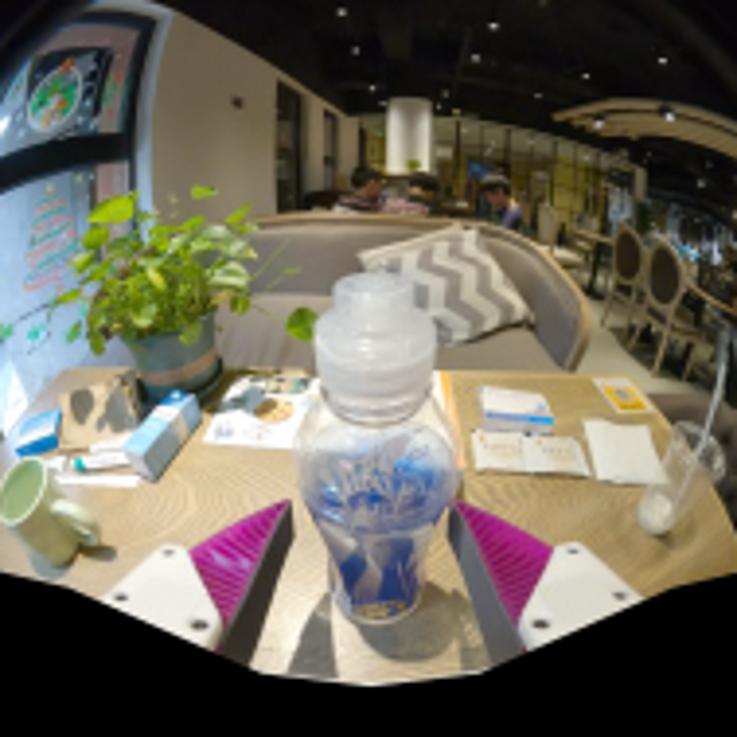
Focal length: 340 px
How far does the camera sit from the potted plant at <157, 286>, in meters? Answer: I'd say 0.331 meters.
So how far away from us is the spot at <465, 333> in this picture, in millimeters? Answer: Its depth is about 1073 millimeters.
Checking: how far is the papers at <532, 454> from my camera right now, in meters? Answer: Roughly 0.359 meters from the viewpoint.
